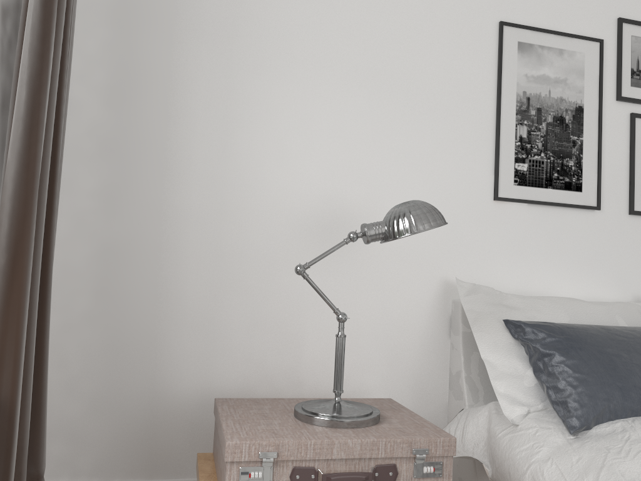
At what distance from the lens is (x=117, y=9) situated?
6.90ft

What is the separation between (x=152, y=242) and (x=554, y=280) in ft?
5.71

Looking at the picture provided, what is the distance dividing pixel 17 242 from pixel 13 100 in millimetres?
355

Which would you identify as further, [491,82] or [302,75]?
[491,82]

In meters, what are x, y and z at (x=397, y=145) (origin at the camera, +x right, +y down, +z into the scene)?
(0.32, -0.40, 2.35)

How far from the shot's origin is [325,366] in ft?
7.28

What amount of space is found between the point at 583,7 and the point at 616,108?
50 cm

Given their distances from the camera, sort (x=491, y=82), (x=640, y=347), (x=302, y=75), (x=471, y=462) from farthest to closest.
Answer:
(x=491, y=82) → (x=302, y=75) → (x=471, y=462) → (x=640, y=347)

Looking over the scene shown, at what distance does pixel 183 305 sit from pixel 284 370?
0.47 metres

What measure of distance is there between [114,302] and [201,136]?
706 millimetres

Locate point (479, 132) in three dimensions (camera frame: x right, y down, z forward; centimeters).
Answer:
(70, -48, 245)

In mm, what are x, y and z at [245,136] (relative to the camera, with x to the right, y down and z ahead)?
(-298, -412, 2194)

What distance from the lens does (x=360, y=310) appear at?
2269mm

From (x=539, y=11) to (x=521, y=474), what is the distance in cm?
201

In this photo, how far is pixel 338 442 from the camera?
1486mm

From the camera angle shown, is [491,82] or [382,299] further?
[491,82]

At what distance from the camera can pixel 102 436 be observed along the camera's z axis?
2.01m

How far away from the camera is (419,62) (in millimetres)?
2397

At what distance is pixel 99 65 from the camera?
6.81ft

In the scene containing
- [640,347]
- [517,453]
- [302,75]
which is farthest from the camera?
[302,75]

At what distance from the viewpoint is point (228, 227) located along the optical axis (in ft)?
7.08

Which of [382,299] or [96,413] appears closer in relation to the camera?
[96,413]

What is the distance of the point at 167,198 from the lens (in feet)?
6.92
